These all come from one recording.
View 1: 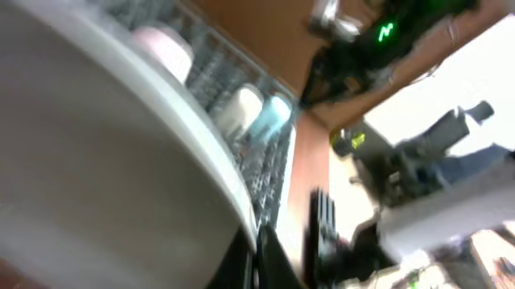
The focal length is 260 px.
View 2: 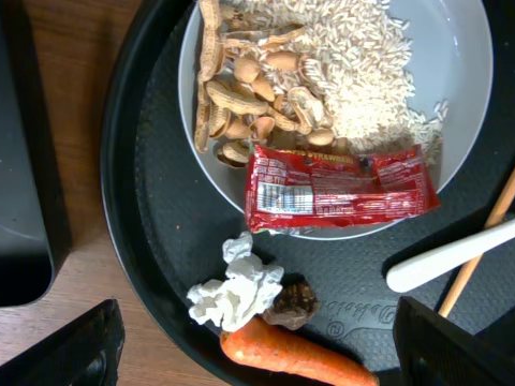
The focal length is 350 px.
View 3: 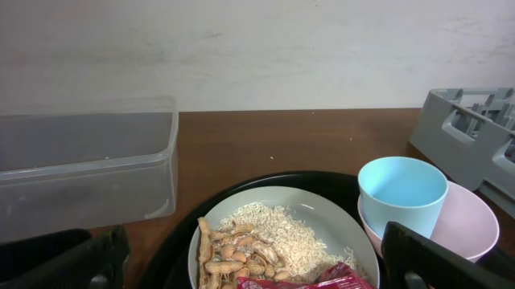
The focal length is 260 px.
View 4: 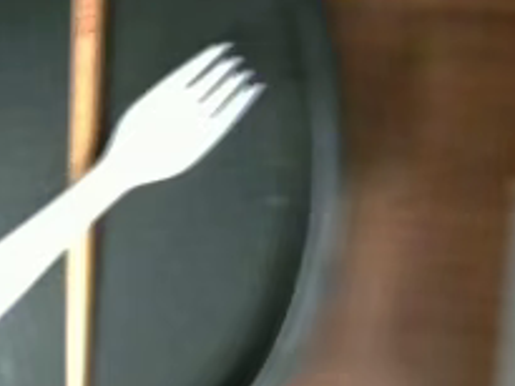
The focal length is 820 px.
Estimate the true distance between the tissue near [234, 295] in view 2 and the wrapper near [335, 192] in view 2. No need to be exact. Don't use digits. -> Nine centimetres.
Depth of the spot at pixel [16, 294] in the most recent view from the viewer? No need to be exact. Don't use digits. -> Thirty-one centimetres.
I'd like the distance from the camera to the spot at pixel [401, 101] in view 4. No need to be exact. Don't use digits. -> Twenty-seven centimetres.
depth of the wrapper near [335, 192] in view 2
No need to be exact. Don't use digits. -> Twenty centimetres.
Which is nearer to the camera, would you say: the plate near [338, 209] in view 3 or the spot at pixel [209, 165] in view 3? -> The plate near [338, 209] in view 3.
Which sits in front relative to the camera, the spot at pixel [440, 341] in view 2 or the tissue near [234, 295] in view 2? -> The spot at pixel [440, 341] in view 2.
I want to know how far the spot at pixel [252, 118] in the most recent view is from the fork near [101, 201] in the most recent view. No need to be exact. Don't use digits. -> Six centimetres.
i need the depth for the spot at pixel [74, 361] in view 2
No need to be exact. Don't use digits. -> Seven centimetres.
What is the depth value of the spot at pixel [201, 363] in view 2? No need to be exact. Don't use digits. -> Twenty-four centimetres.
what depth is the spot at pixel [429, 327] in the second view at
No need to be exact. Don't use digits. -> Eight centimetres.
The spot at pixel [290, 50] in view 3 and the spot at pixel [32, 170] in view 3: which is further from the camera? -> The spot at pixel [290, 50] in view 3.
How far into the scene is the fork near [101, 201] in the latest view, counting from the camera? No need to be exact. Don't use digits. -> Twenty-nine centimetres.
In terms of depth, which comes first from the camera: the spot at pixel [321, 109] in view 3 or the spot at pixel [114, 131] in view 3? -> The spot at pixel [114, 131] in view 3.
